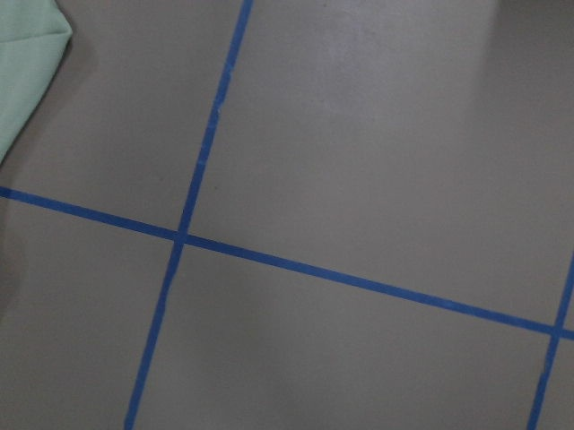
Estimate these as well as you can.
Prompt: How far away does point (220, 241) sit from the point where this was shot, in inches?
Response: 16.3

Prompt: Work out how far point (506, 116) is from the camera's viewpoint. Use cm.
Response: 42.7

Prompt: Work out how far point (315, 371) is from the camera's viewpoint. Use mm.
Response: 419

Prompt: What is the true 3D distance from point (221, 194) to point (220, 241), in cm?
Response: 4.7

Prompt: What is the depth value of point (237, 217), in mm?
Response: 415

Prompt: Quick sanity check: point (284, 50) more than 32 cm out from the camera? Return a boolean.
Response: true

